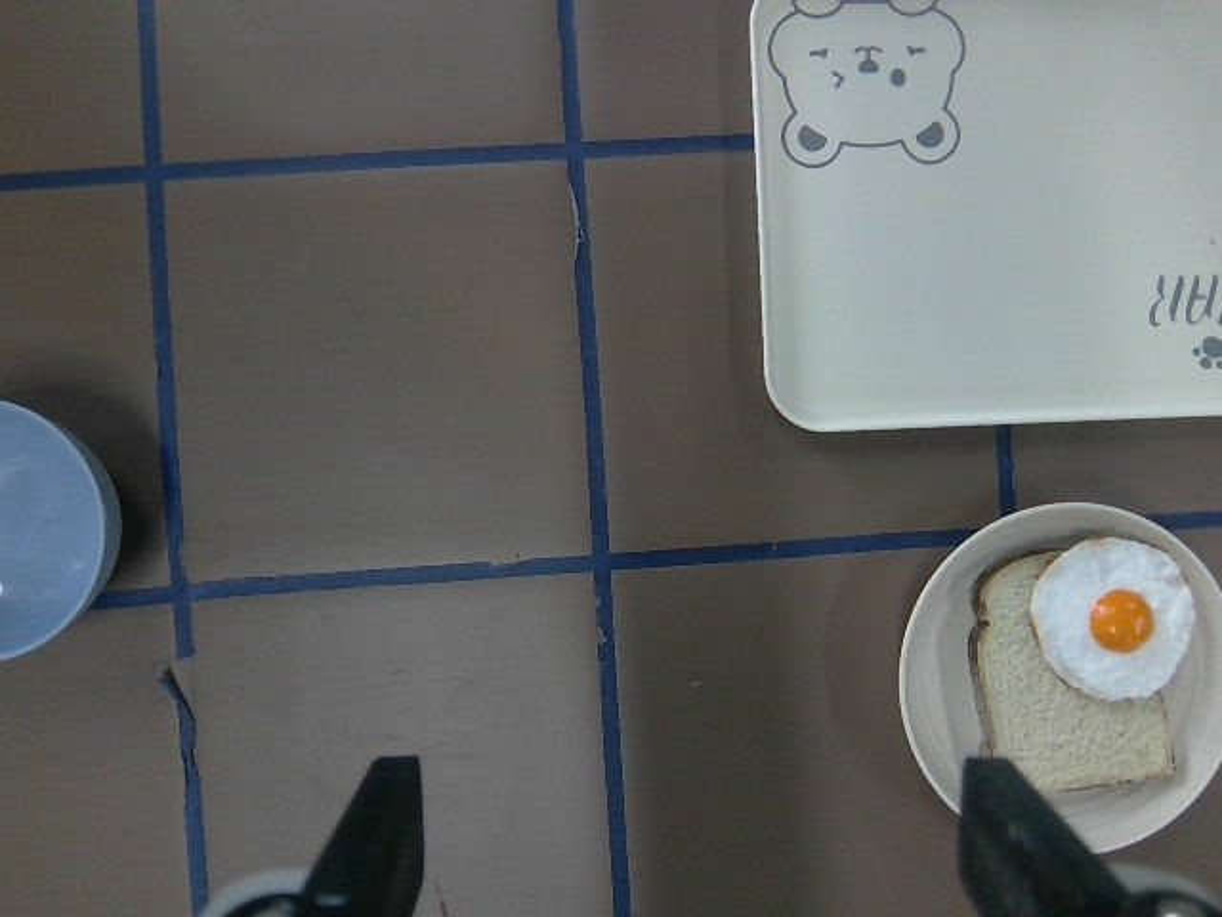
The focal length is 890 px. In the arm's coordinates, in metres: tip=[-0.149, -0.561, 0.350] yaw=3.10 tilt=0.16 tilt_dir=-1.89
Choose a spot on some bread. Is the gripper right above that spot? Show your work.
Bread: pixel (1072, 740)
Spot straight below the gripper: (616, 588)
Gap right in the picture ≈ 0.257 m
Gap up in the picture ≈ -0.089 m
Picture right, in the arm's axes = (cos(yaw), sin(yaw)) = (cos(3.10), sin(3.10)) = (-0.999, 0.042)
Picture up, in the arm's axes = (-sin(yaw), cos(yaw)) = (-0.042, -0.999)
Move = gap right · picture right + gap up · picture up = 0.257 · (-0.999, 0.042) + (-0.089) · (-0.042, -0.999) = (-0.253, 0.100) m
New position = tip + move = (-0.149, -0.561) + (-0.253, 0.100) = (-0.402, -0.461) m
Distance to move = √((-0.253)² + 0.100²) = 0.272 m
Lined up (within 0.02 m)? 0.272 ≥ 0.02, so no
